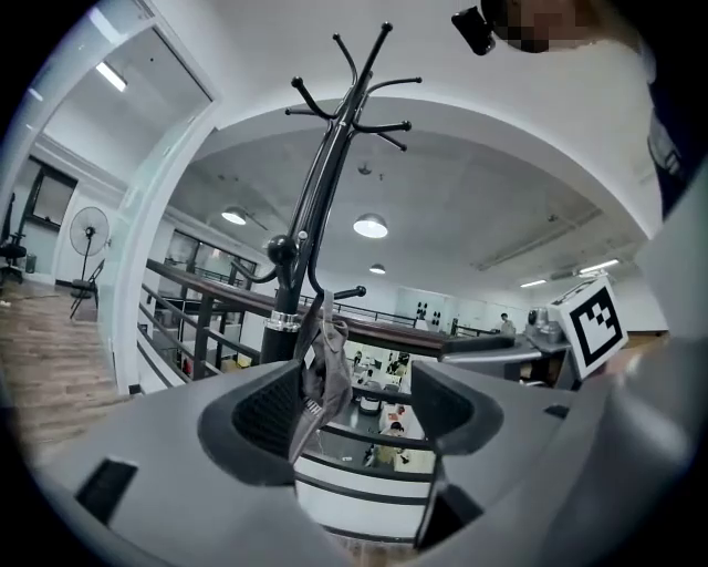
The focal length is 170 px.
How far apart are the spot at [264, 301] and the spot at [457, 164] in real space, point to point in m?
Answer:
Around 2.99 meters
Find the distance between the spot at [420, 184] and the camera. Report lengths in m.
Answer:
Around 2.57 meters
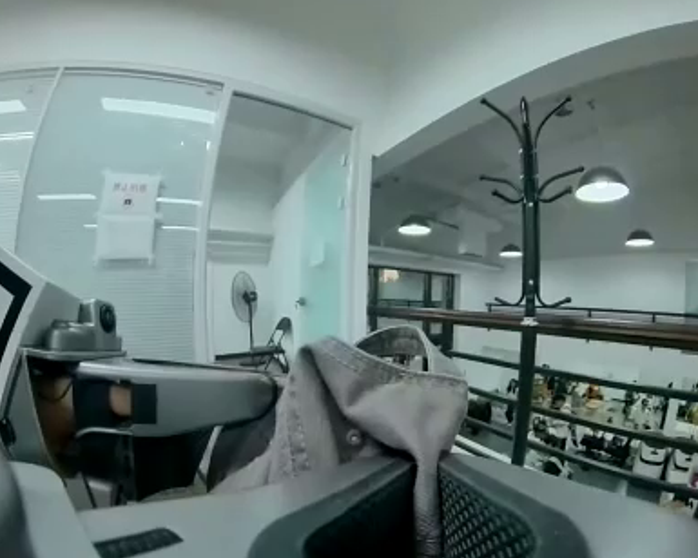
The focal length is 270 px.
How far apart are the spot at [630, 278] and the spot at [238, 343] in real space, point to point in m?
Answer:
Around 7.27 meters
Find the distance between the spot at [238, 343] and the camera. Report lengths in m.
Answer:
Around 4.39 meters
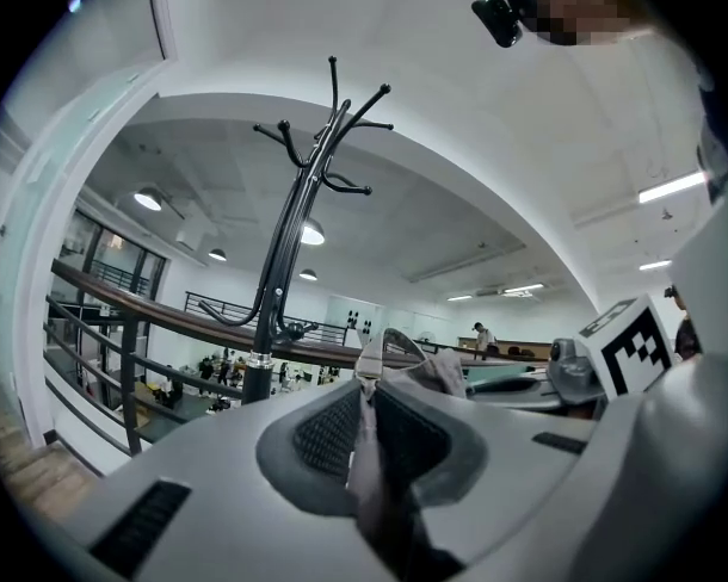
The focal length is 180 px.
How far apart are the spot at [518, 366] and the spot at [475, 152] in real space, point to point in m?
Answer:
Around 1.55 meters
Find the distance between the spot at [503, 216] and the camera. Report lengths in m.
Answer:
Around 1.24 meters
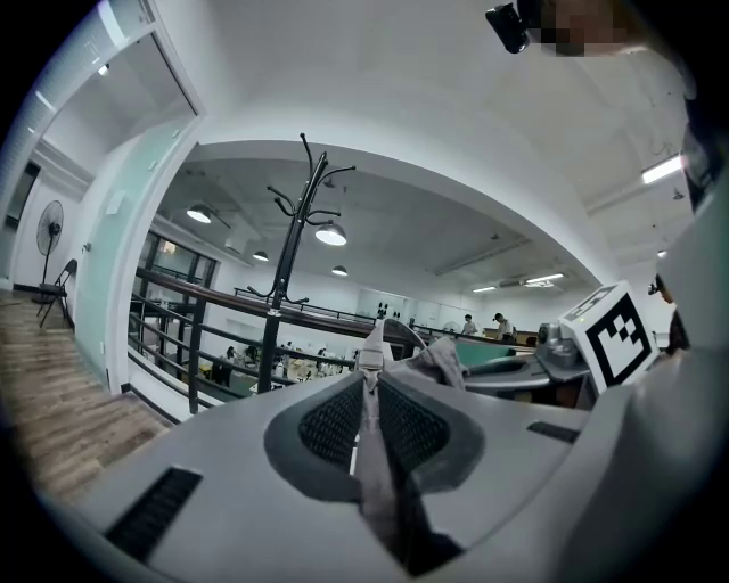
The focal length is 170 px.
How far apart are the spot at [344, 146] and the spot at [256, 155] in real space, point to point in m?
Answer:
Around 0.79 meters
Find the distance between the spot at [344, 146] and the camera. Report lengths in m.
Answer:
Around 1.02 meters
